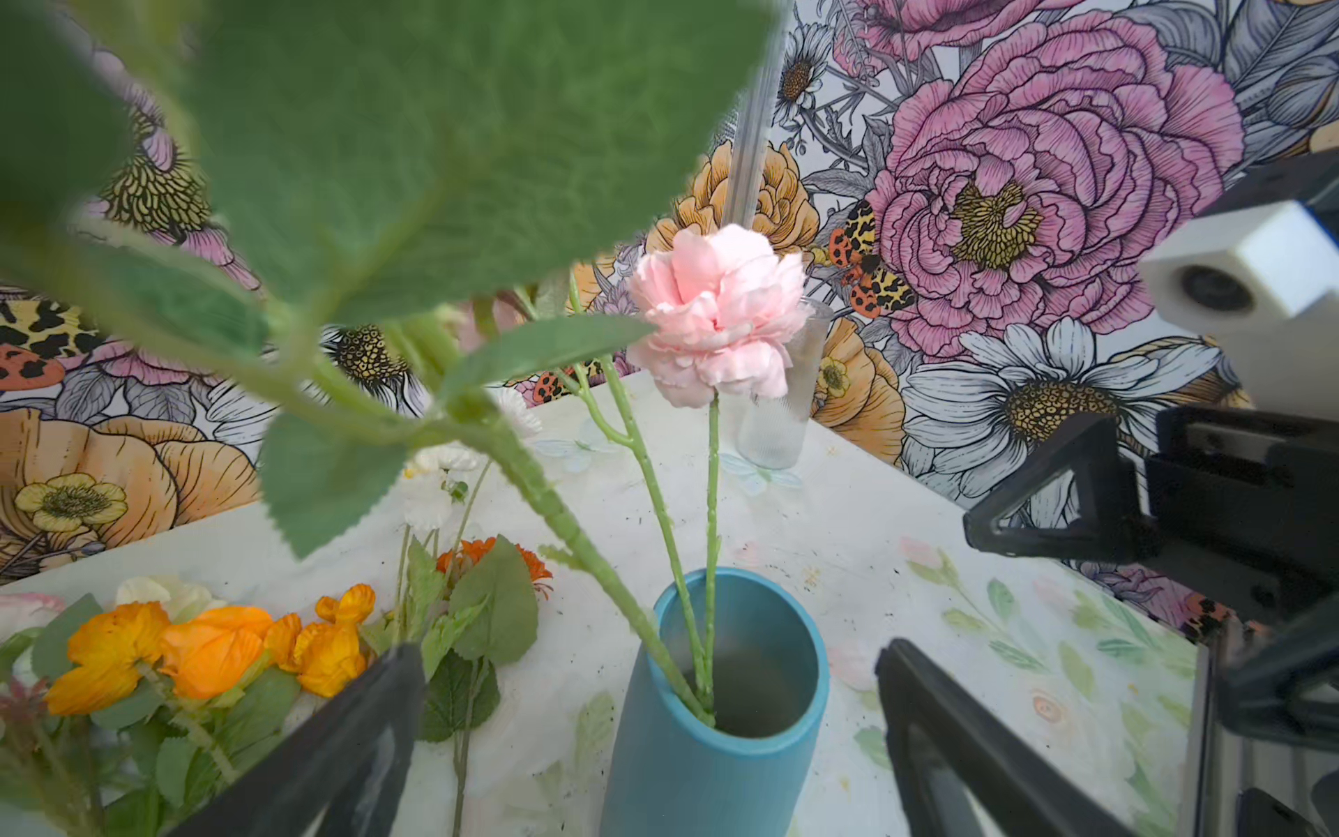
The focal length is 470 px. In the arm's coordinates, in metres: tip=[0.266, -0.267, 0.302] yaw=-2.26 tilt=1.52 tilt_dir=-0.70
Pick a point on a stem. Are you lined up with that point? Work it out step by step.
Stem: pixel (681, 582)
Spot straight below the gripper: (648, 674)
Offset right in the image ≈ 0.021 m
Offset up in the image ≈ 0.082 m
Image right, in the arm's axes = (cos(yaw), sin(yaw)) = (cos(-2.26), sin(-2.26)) = (-0.636, -0.772)
Image up, in the arm's axes = (-sin(yaw), cos(yaw)) = (0.772, -0.636)
Move = offset right × image right + offset up × image up = 0.021 × (-0.636, -0.772) + 0.082 × (0.772, -0.636) = (0.050, -0.068) m
Target = tip + move = (0.266, -0.267) + (0.050, -0.068) = (0.316, -0.335) m
Length of the move = √(0.050² + (-0.068)²) = 0.084 m
Lined up (within 0.02 m)? 0.084 ≥ 0.02, so no
